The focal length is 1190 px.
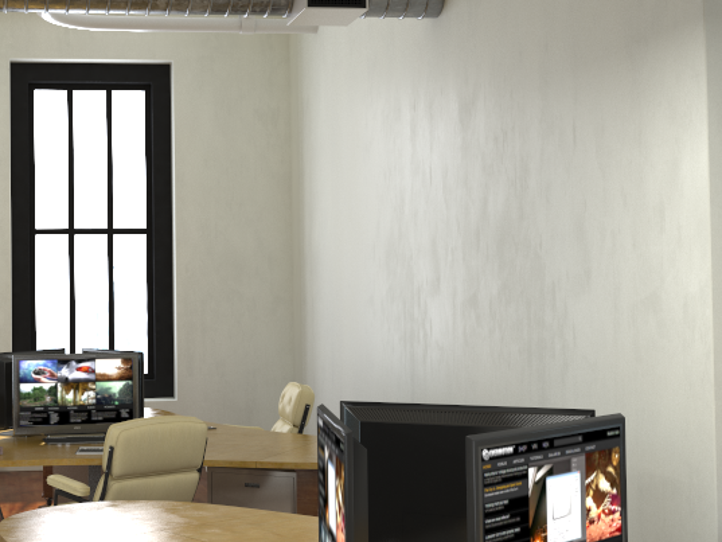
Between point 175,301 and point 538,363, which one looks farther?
point 175,301

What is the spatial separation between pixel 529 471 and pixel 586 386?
300 cm

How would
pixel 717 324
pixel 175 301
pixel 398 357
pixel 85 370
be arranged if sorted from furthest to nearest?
pixel 175 301 → pixel 398 357 → pixel 85 370 → pixel 717 324

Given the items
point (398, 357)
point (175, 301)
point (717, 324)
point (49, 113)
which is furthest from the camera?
point (49, 113)

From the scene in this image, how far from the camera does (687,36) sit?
17.6ft

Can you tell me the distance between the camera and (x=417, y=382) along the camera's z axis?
8.50m

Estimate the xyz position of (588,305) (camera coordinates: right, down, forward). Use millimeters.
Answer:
(1085, 171, 6192)

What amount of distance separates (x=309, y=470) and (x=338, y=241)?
3881mm

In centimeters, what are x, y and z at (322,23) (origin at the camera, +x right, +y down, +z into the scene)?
(-26, -160, 782)

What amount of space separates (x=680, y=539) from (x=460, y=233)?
277 cm

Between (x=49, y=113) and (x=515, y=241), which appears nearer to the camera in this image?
(x=515, y=241)

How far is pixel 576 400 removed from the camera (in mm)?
6319

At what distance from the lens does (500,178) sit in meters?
7.15

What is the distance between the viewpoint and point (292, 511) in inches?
269

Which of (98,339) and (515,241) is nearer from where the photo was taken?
(515,241)

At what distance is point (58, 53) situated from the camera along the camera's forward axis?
36.7ft

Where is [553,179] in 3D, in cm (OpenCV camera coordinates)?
(97, -48, 653)

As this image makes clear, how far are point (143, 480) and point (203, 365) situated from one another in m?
5.49

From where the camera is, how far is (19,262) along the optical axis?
11.2 m

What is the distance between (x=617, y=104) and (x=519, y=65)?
1.11 meters

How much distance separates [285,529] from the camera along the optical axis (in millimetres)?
4677

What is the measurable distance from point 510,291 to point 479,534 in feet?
13.2

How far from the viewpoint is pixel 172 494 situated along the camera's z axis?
624cm
